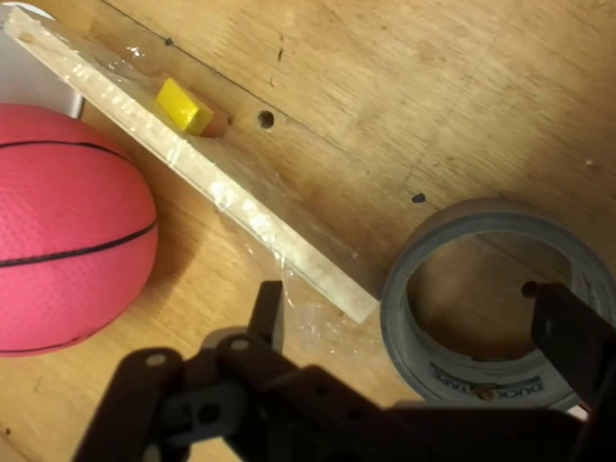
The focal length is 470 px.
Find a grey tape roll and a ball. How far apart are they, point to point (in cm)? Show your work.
Grey tape roll: pixel (520, 382), depth ≈ 21.1 cm
Ball: pixel (33, 213), depth ≈ 19.5 cm
Offset across the image ≈ 22.2 cm
Depth offset = 21.1 − 19.5 = 1.6 cm
Distance = √(offset across the image² + depth offset²) = √(22.2² + 1.6²) = 22.3 cm
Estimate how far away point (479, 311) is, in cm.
23.8
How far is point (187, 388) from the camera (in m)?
0.108
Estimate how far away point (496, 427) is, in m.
0.090
